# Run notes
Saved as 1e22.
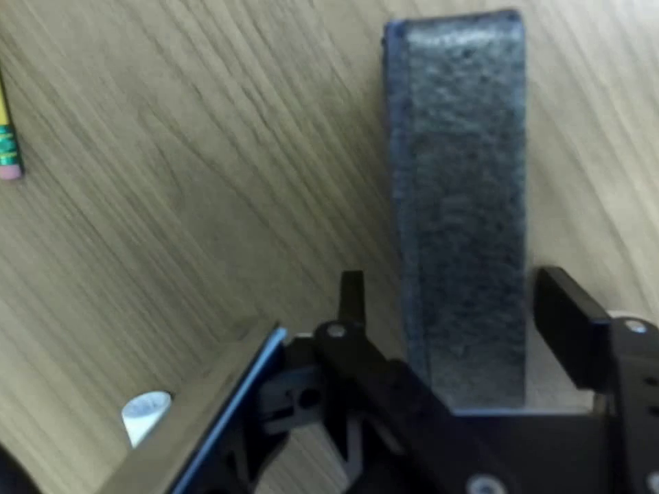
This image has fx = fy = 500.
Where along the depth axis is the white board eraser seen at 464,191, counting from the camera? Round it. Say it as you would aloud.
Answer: Thirteen centimetres.
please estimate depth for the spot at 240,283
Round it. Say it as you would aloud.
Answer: Twenty centimetres.
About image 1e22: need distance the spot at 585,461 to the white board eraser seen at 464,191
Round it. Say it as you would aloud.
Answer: Seven centimetres.
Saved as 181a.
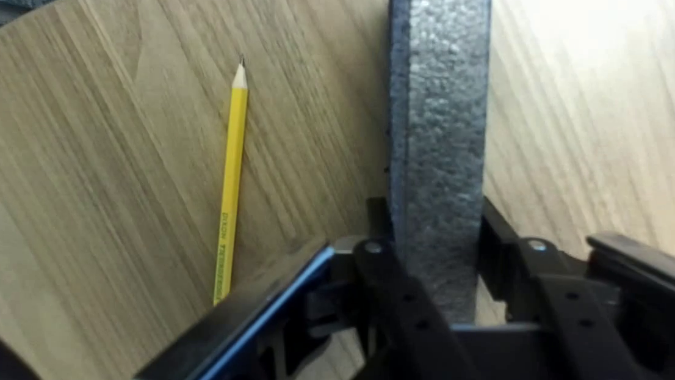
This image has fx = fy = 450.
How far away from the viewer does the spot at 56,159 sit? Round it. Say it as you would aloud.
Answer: Twenty-two centimetres.
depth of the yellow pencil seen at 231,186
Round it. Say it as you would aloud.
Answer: Twenty-one centimetres.
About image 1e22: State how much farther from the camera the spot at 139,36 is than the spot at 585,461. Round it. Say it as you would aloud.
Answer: Ten centimetres.
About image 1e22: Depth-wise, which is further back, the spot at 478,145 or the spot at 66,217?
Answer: The spot at 66,217.
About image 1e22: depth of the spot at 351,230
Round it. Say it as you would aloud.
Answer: Eighteen centimetres.
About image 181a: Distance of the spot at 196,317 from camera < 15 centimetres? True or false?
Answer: False.
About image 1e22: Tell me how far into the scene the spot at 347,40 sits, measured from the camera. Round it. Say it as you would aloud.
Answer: Sixteen centimetres.
